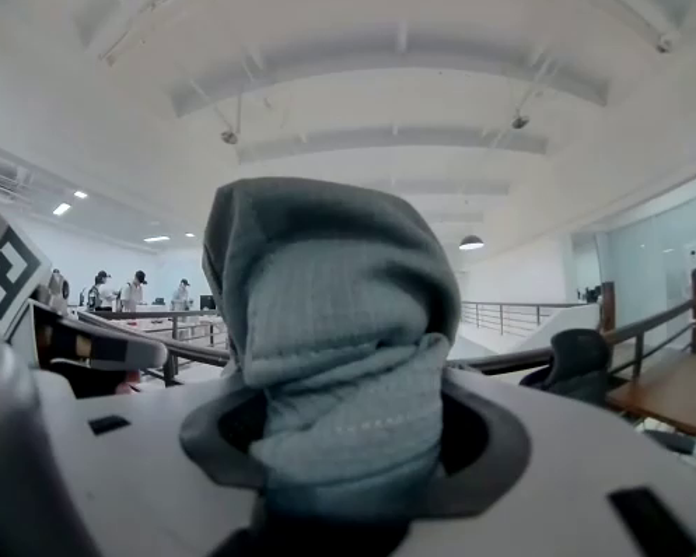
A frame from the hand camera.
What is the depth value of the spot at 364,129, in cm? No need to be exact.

Close to 277 cm.

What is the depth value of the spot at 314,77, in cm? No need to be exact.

Close to 164 cm.

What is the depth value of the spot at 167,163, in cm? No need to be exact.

Close to 194 cm.

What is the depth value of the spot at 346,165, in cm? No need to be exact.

Close to 372 cm.

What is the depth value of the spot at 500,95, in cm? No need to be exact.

Close to 175 cm.

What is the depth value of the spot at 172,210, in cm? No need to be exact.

Close to 217 cm.

